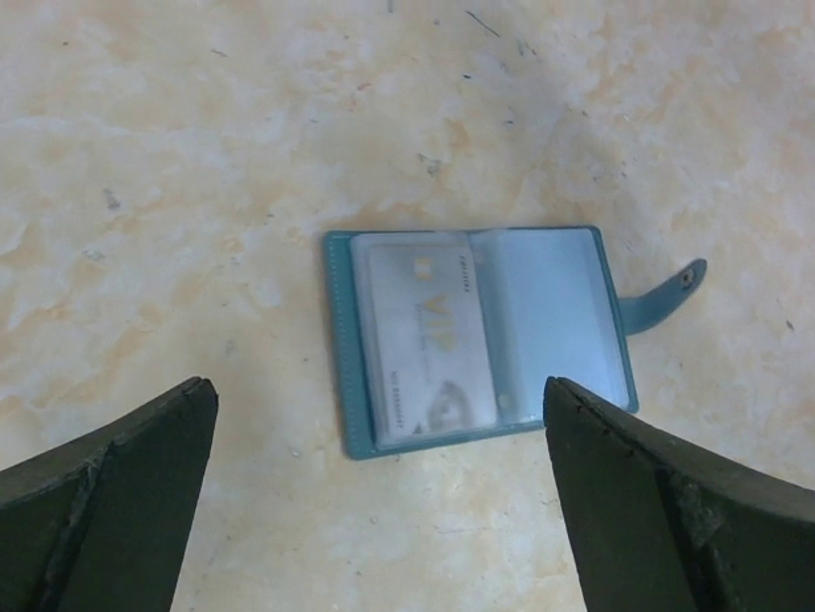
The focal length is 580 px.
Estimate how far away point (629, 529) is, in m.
0.099
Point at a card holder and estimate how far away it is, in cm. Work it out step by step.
Position in the image: (474, 311)
Opposite edges: (514, 228), (518, 431)
Apparent size = √((518 - 514)² + (431 - 228)²) = 203 px
Actual size ≈ 10.2 cm
Distance = focal length × actual size / apparent size = 580 × 10.2 / 203 = 29.1 cm
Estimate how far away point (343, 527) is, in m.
0.247
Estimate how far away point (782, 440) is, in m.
0.330
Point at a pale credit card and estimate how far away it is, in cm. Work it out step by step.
Position in the image: (436, 375)
Opposite edges: (426, 244), (438, 435)
Apparent size = √((438 - 426)² + (435 - 244)²) = 191 px
Actual size ≈ 9.0 cm
Distance = focal length × actual size / apparent size = 580 × 9.0 / 191 = 27.3 cm
